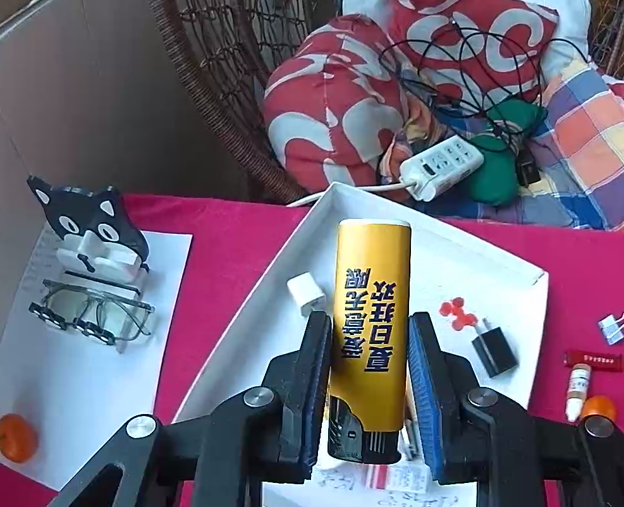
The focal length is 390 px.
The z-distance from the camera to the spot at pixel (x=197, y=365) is 33.4 centimetres.
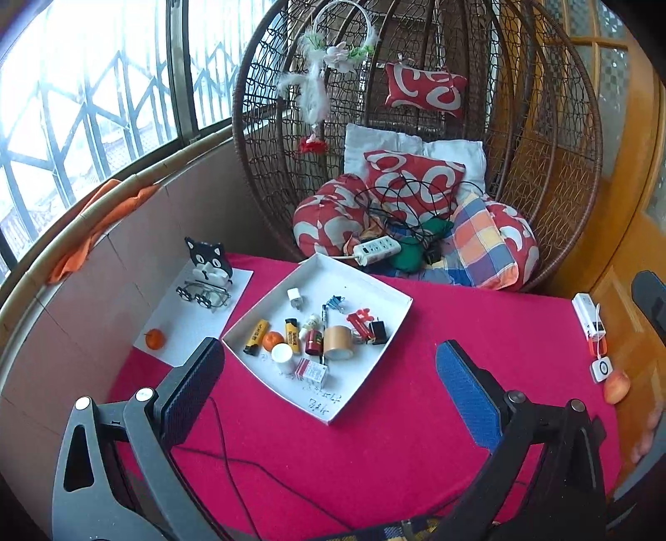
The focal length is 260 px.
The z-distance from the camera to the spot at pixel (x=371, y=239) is 71.6 centimetres.
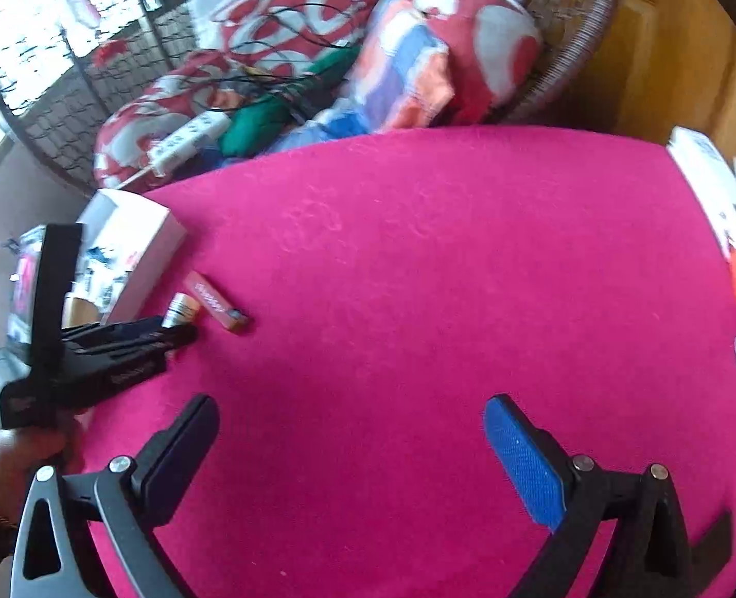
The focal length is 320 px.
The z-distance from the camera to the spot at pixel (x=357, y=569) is 14.2 centimetres.
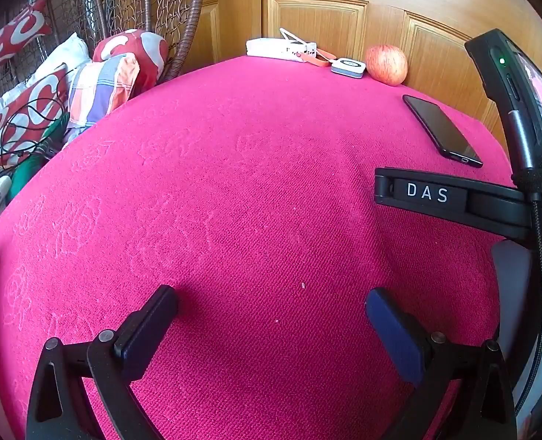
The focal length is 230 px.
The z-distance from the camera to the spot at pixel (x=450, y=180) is 7.4 centimetres.
